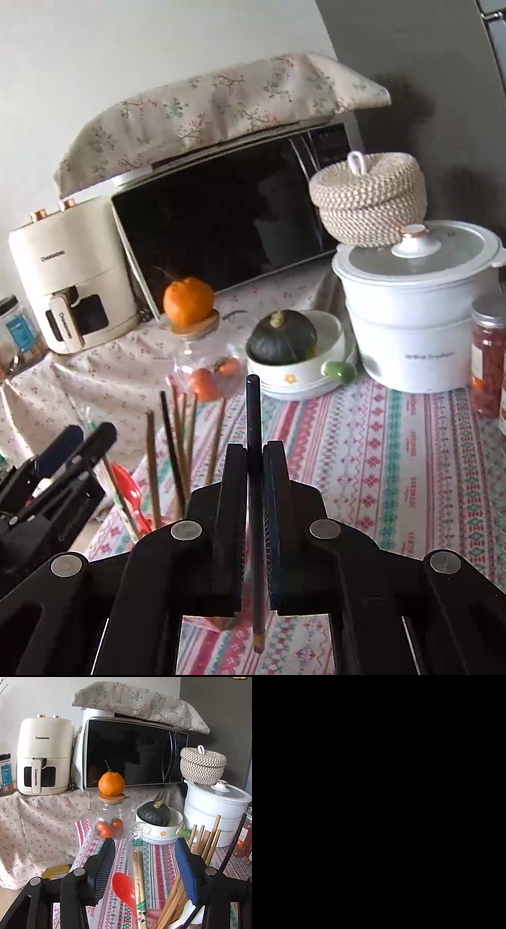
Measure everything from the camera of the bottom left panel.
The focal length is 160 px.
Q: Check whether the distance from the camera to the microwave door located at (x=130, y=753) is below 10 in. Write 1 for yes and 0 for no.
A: 0
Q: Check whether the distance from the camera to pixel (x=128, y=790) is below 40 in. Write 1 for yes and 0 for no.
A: 1
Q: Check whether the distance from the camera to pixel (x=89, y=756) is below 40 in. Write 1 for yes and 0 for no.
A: 1
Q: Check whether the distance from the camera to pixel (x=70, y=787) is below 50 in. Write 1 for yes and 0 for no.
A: 1
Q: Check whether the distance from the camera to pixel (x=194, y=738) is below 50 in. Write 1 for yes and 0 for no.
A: 1
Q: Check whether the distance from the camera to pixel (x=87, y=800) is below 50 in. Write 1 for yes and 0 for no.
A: 1
